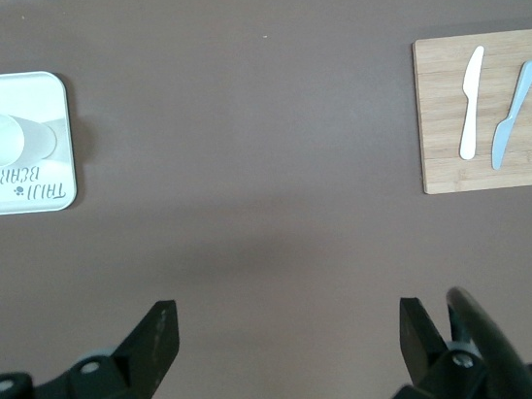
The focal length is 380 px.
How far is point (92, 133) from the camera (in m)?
0.596
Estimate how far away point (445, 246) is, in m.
0.599
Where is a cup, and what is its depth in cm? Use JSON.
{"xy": [26, 141], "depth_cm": 52.4}
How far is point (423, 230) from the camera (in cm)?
59.8
